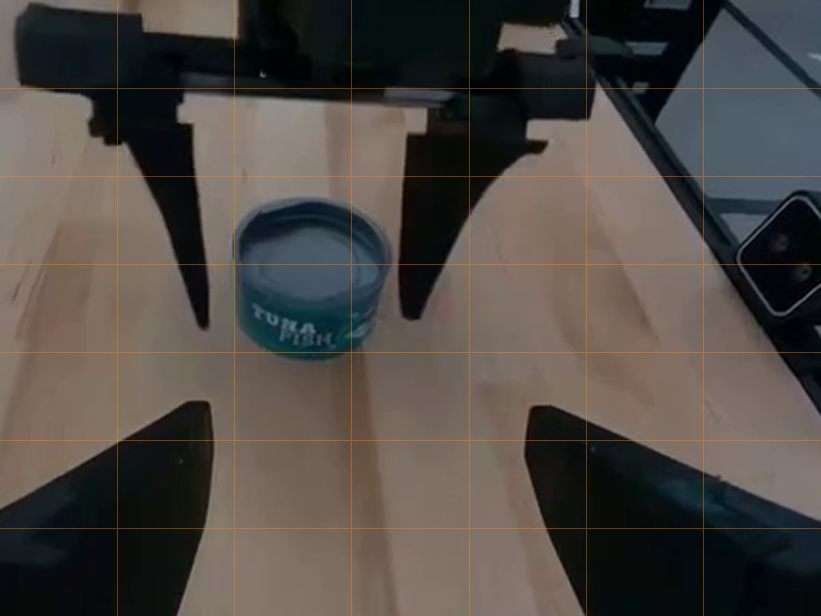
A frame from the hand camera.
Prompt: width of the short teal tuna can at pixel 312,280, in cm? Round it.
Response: 6

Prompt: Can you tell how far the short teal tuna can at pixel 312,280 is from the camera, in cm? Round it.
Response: 24

